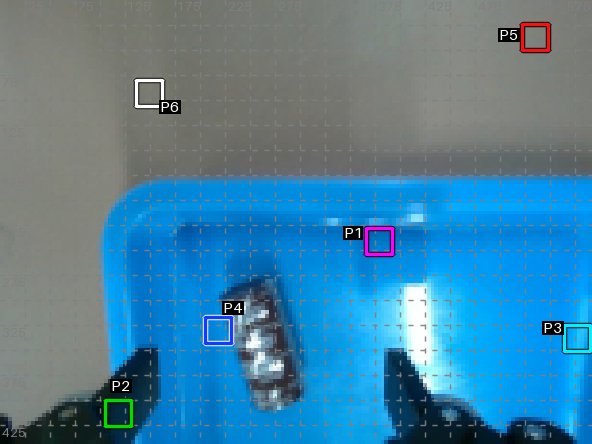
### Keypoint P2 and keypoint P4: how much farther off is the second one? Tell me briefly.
From the camera, keypoint P4 is more distant than keypoint P2 by 101 millimetres.

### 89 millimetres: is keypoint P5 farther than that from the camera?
Yep

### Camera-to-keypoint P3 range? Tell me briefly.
The camera sees keypoint P3 at a depth of 187 millimetres.

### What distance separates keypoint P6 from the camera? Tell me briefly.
Keypoint P6 has a depth from the camera of 209 millimetres.

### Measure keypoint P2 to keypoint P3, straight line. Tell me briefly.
The distance from keypoint P2 to keypoint P3 is 206 millimetres.

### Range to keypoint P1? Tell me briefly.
Seen from the camera, keypoint P1 lies at a depth of 196 millimetres.

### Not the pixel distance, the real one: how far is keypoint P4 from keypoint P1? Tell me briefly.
A string stretched from keypoint P4 to keypoint P1 would measure 103 millimetres.

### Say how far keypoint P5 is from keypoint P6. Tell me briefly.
The real-world distance between keypoint P5 and keypoint P6 is approximately 193 millimetres.

